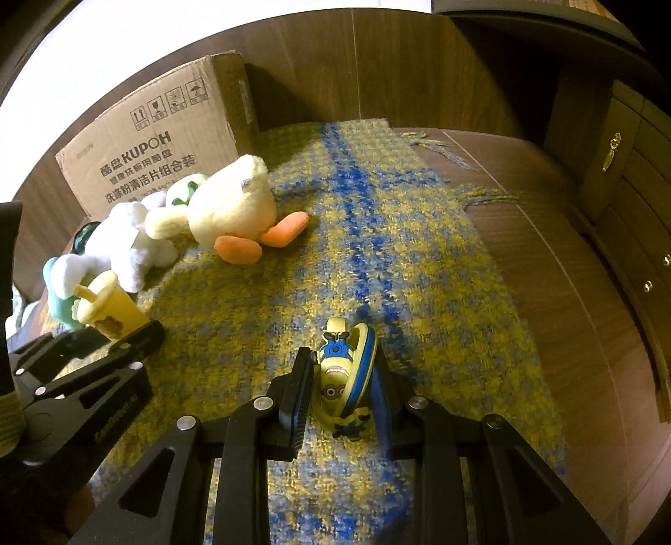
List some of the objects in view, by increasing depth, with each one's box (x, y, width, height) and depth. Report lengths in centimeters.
1. yellow duck plush toy: [145, 155, 164, 109]; 14.7 cm
2. yellow blue woven blanket: [94, 120, 470, 424]; 18.0 cm

